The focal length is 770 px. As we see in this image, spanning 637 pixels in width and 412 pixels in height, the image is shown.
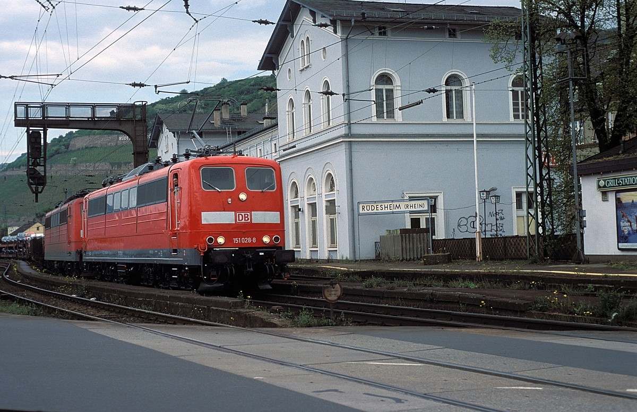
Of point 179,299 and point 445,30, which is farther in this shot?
point 445,30

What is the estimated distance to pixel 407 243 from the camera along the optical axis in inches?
1448

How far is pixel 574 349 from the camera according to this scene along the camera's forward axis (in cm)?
1026

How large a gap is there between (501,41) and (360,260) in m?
12.8

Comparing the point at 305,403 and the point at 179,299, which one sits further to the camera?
the point at 179,299

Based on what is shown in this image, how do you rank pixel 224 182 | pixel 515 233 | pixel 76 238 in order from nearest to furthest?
pixel 224 182 → pixel 76 238 → pixel 515 233

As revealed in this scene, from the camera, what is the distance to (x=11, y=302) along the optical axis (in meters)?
24.3

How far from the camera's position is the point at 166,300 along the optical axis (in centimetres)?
1875

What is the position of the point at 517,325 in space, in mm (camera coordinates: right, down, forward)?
(3664, 2192, 14133)

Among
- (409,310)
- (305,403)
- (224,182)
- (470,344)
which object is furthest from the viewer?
(224,182)

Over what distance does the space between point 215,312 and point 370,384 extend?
8.67 metres

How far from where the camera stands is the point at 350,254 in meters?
38.9

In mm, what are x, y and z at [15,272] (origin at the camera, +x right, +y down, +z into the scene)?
(-18785, 4149, 47562)

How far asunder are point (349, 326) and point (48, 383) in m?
7.08

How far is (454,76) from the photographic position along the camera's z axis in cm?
4150

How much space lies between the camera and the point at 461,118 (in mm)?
41312

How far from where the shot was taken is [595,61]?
100 ft

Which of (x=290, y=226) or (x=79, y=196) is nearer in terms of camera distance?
(x=79, y=196)

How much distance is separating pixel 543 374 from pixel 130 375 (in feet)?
14.8

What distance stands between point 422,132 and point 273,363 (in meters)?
32.1

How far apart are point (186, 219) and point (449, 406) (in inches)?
577

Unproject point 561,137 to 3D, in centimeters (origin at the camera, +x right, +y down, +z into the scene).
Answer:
(991, -279, 3123)

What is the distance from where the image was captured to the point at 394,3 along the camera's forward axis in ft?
143
